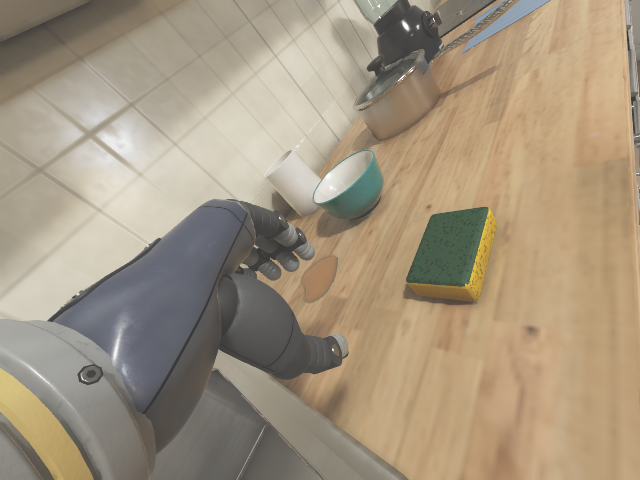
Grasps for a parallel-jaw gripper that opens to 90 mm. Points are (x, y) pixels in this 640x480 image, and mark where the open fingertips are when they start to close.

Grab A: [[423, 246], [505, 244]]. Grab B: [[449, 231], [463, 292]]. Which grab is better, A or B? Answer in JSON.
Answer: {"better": "A", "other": "too_narrow"}

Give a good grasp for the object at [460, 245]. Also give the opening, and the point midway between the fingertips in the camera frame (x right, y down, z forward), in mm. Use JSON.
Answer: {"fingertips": [[407, 288], [502, 269]], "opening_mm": 88, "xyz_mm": [126, 39, 255]}

